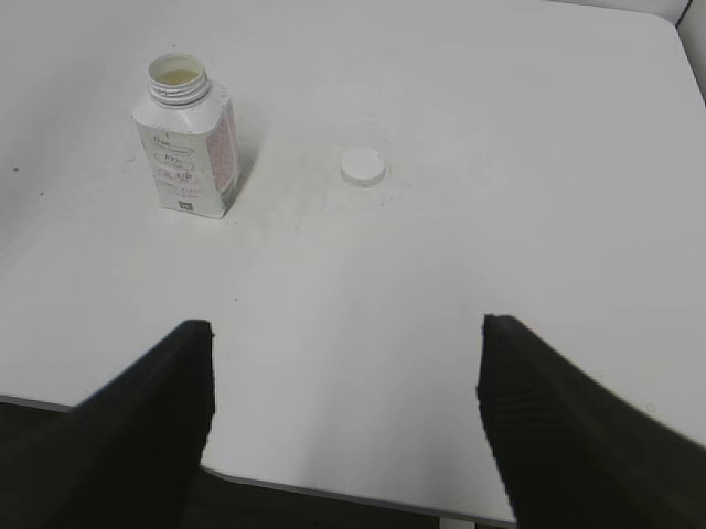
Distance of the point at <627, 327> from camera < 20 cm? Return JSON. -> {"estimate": false}
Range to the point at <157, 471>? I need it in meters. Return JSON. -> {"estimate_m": 0.088}
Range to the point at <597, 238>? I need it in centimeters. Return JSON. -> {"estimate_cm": 44.1}
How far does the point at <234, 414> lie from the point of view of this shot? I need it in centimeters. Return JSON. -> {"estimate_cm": 34.1}
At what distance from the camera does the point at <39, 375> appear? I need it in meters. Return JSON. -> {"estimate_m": 0.349}
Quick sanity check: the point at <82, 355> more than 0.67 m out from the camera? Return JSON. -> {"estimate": false}
